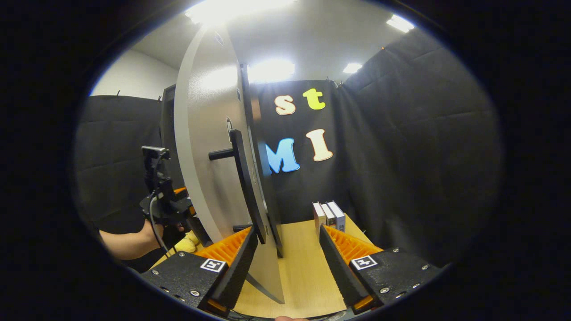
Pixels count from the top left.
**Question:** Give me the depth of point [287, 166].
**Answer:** 102.9 centimeters

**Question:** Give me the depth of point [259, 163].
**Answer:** 43.5 centimeters

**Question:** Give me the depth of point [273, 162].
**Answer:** 103.6 centimeters

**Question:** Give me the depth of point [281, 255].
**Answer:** 52.5 centimeters

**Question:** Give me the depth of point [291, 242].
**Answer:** 62.7 centimeters

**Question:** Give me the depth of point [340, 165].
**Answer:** 106.2 centimeters

